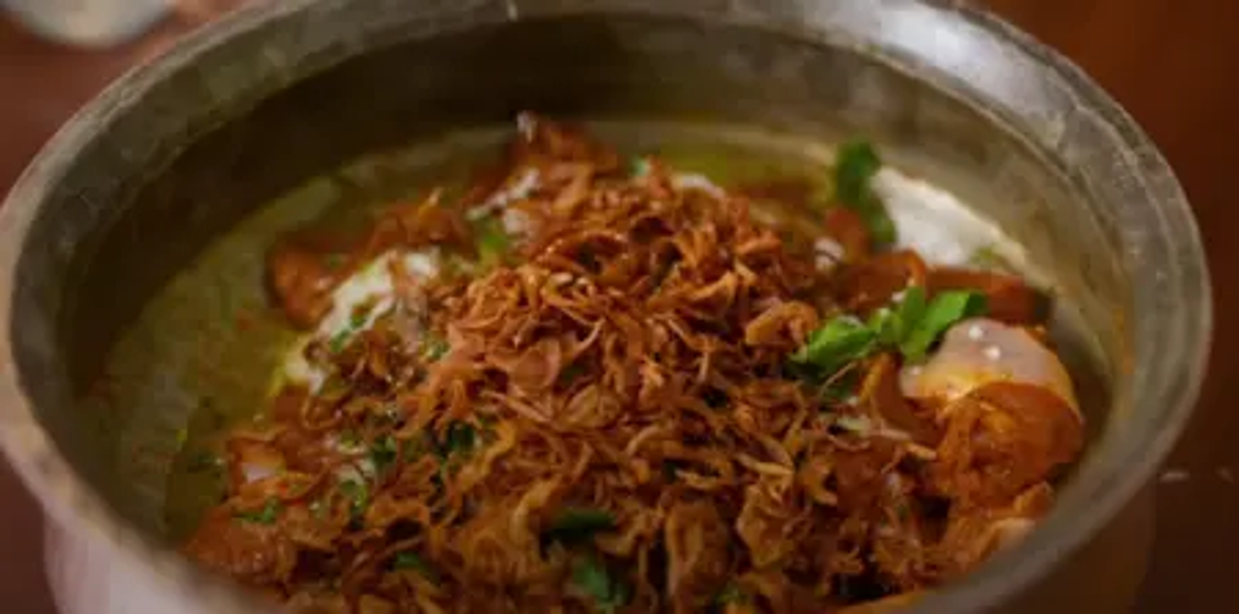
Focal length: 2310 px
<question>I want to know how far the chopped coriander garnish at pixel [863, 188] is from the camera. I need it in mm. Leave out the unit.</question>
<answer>420</answer>
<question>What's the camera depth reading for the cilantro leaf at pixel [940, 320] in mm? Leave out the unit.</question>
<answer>381</answer>
